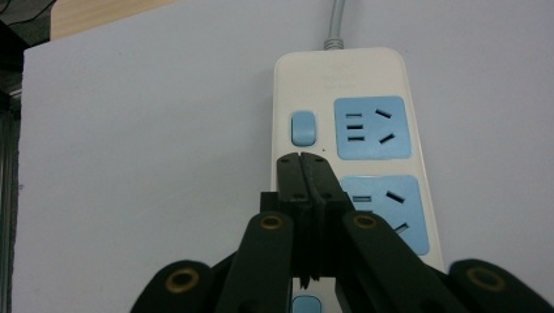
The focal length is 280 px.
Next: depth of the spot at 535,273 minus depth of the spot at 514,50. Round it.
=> about -2 inches
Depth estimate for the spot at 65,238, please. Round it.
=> about 6 inches
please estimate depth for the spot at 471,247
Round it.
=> about 5 inches
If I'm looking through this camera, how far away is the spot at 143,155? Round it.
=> about 7 inches
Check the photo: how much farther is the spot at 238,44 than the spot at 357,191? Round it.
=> about 3 inches
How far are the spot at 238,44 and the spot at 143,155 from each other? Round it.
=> about 4 inches
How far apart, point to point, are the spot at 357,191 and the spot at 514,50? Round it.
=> about 6 inches
